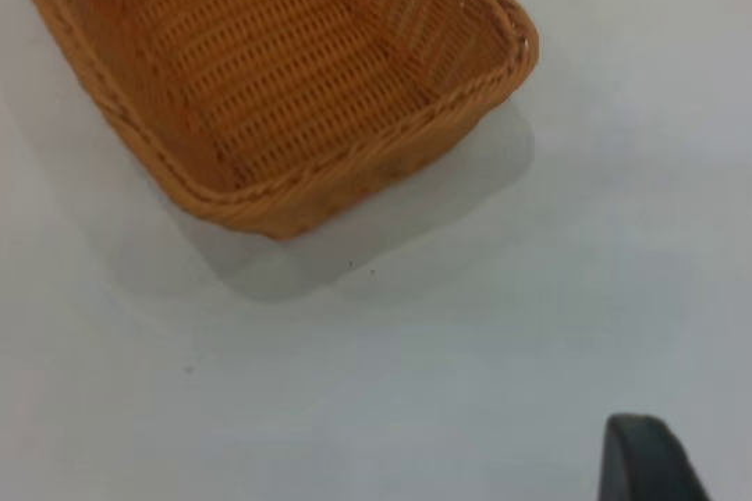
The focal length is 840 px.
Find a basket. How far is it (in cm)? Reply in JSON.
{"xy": [282, 70], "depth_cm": 49.5}
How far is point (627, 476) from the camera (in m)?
0.106
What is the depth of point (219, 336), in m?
0.445
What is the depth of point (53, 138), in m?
0.503
